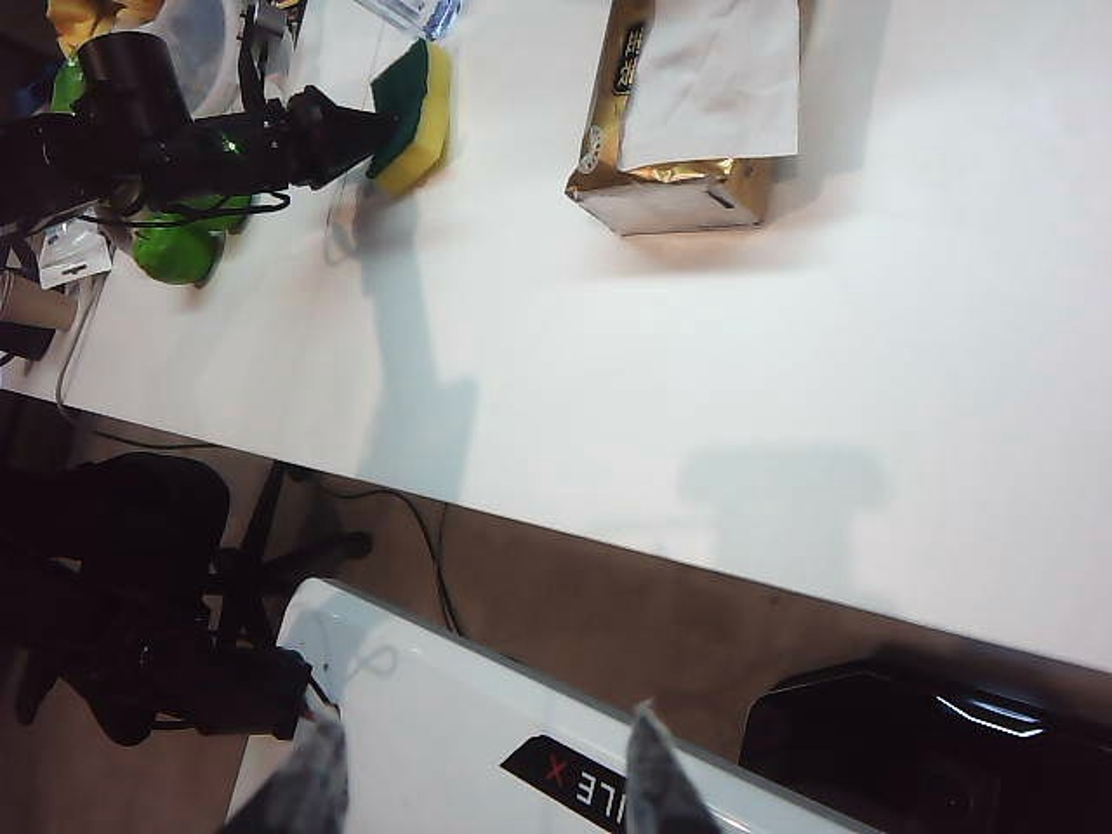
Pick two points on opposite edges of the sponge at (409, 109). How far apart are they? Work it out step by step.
Physical span ≈ 11.5 cm
Edges: (405, 190), (414, 43)
Span in the image = sqrt((414 - 405)^2 + (190 - 43)^2) = 147 px
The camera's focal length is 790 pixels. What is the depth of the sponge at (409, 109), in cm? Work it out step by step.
Distance = focal length * physical span / span in the image = 790 * 11.5 / 147 = 61.8 cm
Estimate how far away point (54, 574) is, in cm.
47.7
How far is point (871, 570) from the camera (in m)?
0.332
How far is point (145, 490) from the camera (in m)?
1.785
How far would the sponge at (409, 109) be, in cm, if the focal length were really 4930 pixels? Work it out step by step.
Distance = focal length * physical span / span in the image = 4930 * 11.5 / 147 = 385.7 cm
